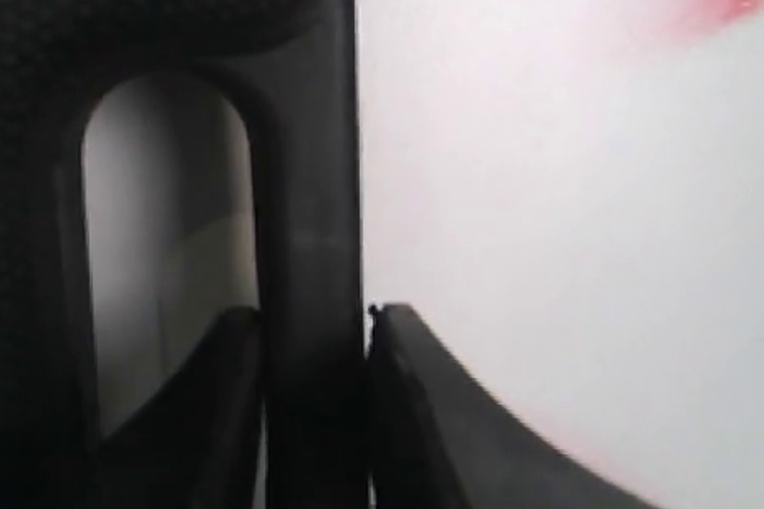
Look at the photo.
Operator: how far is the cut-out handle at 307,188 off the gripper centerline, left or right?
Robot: left: 0.2 cm
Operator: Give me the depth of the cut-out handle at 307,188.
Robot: 9.8 cm
